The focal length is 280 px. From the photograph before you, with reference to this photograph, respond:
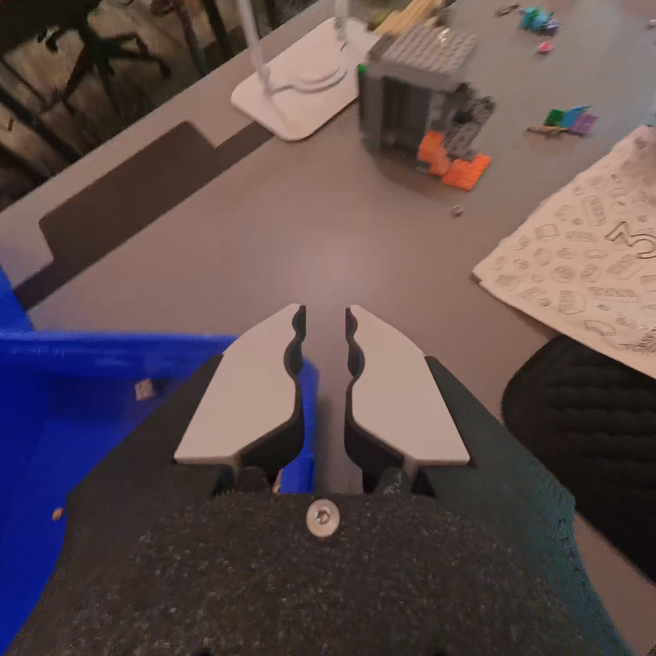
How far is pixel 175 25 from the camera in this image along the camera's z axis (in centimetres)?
187.9

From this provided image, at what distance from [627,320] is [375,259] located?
20.2 cm

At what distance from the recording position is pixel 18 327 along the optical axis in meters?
0.301

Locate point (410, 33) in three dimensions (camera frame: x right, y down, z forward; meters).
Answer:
(0.073, -0.259, 0.242)

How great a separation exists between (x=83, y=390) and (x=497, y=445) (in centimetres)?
36.9

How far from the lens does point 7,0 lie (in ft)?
3.031

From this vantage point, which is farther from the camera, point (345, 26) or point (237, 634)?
point (345, 26)

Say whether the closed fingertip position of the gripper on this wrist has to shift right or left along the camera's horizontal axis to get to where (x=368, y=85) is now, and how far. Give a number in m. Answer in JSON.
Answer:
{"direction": "right", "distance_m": 0.041}

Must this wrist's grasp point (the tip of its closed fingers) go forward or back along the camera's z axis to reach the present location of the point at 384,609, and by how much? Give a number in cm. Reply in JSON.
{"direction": "back", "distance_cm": 10.4}

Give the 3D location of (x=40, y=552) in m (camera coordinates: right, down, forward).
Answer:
(-0.249, 0.195, 0.239)

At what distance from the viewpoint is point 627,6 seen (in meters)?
0.346

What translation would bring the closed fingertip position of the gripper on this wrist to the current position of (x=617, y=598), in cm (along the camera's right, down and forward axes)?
(18.8, 18.4, 3.4)

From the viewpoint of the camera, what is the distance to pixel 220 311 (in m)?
0.294

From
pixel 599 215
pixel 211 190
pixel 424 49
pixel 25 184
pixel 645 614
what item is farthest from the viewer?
pixel 25 184

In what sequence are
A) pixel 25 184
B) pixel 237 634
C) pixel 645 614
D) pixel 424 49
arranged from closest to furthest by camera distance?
pixel 237 634 < pixel 645 614 < pixel 424 49 < pixel 25 184

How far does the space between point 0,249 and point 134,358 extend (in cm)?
36.4

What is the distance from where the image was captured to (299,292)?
28.7cm

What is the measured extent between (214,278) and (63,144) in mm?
1855

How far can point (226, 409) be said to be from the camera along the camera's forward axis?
7.3cm

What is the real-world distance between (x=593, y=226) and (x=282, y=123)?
14.64 inches

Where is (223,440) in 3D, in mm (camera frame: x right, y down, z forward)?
(-25, 27, 66)

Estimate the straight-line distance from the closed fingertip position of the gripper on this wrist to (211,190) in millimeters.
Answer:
308

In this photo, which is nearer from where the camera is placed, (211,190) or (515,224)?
(515,224)

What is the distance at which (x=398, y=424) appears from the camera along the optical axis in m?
0.071

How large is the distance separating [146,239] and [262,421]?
371 millimetres

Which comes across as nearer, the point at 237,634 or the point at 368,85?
the point at 237,634

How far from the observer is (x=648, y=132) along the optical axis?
0.267m
